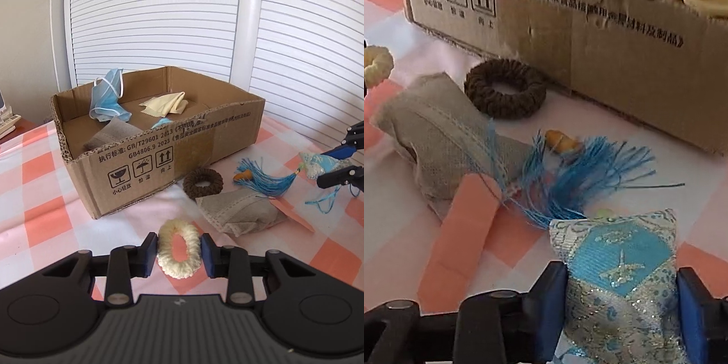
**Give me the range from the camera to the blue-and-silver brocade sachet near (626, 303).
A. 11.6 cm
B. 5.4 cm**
A.

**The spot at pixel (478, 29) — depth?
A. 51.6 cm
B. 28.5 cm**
B.

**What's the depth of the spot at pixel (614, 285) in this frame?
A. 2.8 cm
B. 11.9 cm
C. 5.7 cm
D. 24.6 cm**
B.

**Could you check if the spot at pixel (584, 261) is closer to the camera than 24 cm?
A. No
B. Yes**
B.

